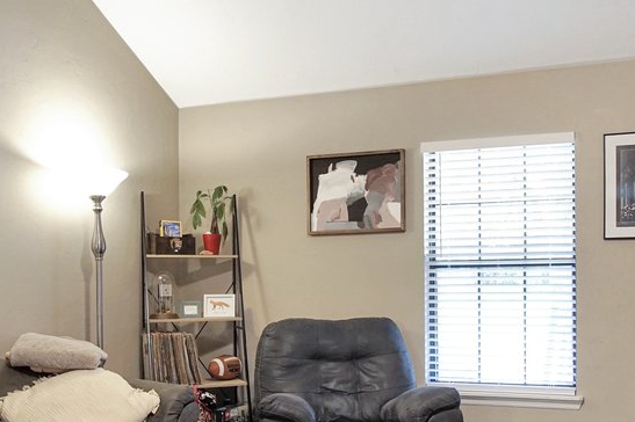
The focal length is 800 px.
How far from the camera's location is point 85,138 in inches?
174

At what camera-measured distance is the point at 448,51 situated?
4479 millimetres

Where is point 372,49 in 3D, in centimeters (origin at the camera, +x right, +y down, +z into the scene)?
(31, -89, 457)

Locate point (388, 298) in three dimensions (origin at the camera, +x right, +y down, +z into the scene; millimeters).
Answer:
(420, 522, 4645)

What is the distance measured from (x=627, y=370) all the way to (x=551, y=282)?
0.62 m

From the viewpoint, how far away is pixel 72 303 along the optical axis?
4201 mm

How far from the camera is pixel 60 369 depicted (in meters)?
3.45

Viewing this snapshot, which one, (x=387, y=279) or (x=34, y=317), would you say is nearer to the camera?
(x=34, y=317)

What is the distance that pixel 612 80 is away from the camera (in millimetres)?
4277

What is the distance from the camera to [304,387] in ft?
13.9

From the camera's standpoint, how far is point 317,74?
4824 mm

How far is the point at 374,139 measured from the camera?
15.7 ft

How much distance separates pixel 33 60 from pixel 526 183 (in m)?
2.66

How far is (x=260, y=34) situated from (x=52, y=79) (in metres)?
1.15

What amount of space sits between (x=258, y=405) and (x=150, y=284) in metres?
1.36

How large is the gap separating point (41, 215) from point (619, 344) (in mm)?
3062

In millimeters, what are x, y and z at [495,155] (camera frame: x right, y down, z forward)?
(1012, -304, 4538)

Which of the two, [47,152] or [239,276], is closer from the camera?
[47,152]

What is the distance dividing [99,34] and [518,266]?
2.66m

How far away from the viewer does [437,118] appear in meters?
4.66
